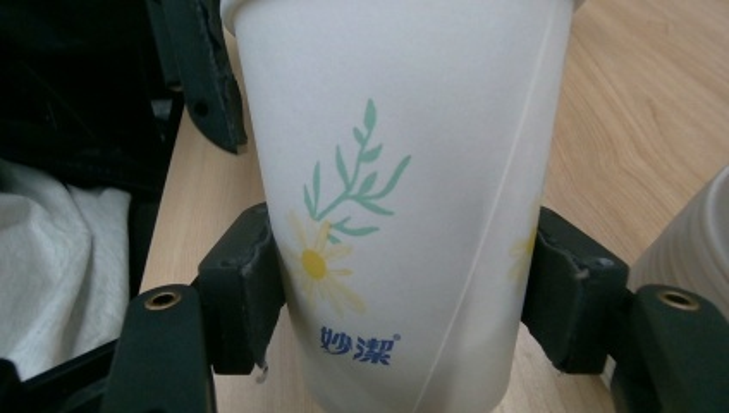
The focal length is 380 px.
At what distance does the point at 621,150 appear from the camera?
234mm

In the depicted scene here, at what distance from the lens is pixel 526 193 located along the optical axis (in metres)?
0.07

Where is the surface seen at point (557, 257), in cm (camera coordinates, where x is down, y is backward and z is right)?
(1.0, -7.2, 3.8)

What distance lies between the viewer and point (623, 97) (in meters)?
0.26

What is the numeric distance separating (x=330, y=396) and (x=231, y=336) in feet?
0.10

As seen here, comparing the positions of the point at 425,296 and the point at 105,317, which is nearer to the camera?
the point at 425,296

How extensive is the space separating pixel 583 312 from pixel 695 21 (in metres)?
0.36

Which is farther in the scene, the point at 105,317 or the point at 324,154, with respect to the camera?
the point at 105,317

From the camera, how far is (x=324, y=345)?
7.8 cm

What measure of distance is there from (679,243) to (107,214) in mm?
345

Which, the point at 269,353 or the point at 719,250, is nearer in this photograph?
the point at 719,250

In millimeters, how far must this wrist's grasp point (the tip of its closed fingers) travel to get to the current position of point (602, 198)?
167

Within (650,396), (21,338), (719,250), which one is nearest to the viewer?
(650,396)

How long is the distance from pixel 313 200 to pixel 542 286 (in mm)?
51

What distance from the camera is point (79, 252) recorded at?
0.25 m

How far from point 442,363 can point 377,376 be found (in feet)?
0.04

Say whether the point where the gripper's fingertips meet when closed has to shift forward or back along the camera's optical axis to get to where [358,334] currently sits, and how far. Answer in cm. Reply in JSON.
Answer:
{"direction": "back", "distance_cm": 4.0}

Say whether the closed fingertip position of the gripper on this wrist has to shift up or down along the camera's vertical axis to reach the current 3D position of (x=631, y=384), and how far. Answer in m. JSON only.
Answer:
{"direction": "down", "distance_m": 0.022}

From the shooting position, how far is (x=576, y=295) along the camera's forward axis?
0.07 m

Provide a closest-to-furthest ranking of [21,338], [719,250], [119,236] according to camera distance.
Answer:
[719,250], [21,338], [119,236]

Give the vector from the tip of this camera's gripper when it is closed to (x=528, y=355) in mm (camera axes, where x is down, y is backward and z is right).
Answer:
(63, -61, 68)

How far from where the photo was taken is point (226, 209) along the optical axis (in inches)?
10.16

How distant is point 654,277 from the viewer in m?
0.12

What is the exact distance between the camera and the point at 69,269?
9.34 inches

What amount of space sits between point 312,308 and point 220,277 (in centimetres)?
2.0

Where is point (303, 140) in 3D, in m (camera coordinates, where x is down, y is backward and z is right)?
(-0.011, -0.060, -0.010)

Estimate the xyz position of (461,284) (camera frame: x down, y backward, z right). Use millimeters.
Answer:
(14, -67, 17)
